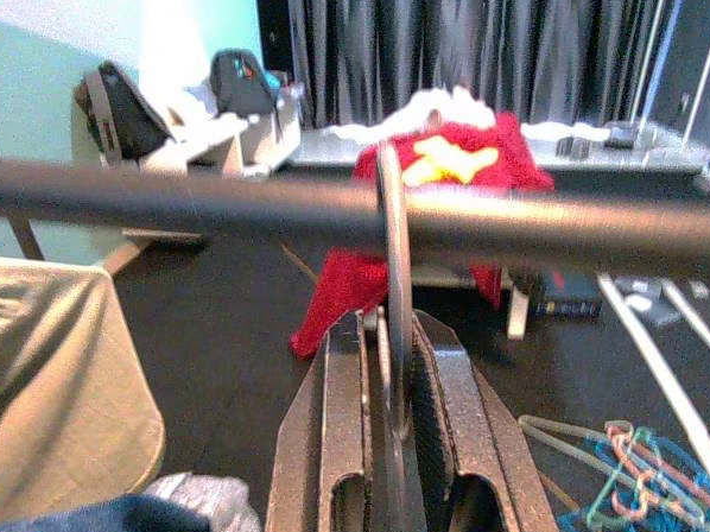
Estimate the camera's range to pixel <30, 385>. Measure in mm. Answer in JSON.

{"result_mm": 322}

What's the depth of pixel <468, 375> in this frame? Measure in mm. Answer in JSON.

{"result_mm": 80}

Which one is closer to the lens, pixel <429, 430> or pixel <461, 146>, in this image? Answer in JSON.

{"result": "pixel <429, 430>"}

